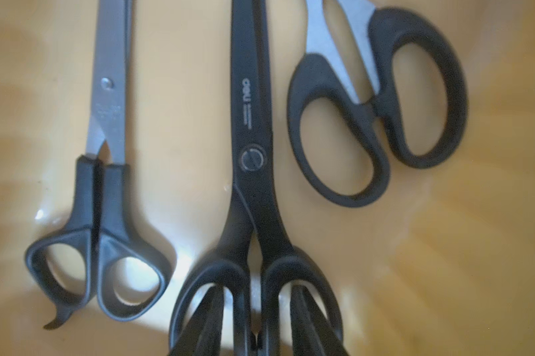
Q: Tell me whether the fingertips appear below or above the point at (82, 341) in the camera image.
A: above
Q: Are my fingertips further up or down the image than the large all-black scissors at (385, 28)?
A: down
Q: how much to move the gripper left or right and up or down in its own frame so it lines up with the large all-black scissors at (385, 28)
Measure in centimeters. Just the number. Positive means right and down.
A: (4.0, -9.3)
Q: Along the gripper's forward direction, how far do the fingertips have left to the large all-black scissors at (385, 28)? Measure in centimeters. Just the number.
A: 2.1
